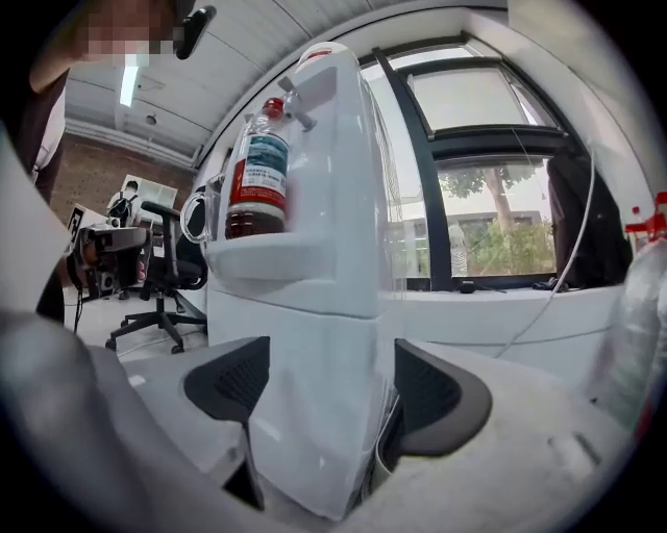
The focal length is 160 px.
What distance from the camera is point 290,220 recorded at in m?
0.175

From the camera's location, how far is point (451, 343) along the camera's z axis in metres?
0.283

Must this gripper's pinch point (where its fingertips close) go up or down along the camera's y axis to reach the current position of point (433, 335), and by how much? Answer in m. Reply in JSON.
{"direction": "down", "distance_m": 0.115}

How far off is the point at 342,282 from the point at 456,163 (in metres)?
0.856

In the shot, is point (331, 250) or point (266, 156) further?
point (266, 156)

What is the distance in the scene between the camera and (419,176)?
0.581m

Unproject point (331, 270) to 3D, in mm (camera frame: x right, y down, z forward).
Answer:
(0, 5, 120)

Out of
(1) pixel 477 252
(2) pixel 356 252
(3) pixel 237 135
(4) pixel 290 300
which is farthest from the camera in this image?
(3) pixel 237 135

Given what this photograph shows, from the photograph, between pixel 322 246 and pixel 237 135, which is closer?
pixel 322 246

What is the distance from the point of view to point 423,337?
1.060 feet

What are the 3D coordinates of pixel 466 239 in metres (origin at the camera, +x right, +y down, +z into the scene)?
(0.519, -0.091, 0.497)

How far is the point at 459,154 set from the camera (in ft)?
1.709

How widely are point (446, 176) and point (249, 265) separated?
827 mm

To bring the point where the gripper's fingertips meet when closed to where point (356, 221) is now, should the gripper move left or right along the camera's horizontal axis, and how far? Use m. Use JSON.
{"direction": "right", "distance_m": 0.026}

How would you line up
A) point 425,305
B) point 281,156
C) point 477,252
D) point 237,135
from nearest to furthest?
point 281,156, point 425,305, point 477,252, point 237,135

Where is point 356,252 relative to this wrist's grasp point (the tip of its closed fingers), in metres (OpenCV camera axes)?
(0.025, -0.061, 0.004)

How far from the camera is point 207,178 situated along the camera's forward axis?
1868 mm

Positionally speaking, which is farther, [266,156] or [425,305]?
[425,305]

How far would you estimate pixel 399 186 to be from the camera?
66.3 cm

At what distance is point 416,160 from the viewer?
0.586 m

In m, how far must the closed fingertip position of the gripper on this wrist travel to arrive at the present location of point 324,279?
0.043

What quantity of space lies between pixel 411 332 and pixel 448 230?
0.435 m

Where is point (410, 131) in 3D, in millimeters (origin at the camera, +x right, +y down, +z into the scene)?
(384, -648, 592)

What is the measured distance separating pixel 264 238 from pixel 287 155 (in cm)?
13.0

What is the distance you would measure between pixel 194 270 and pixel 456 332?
1.150 m

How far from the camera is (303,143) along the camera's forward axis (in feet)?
0.616

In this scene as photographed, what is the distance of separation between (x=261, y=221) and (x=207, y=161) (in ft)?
10.186
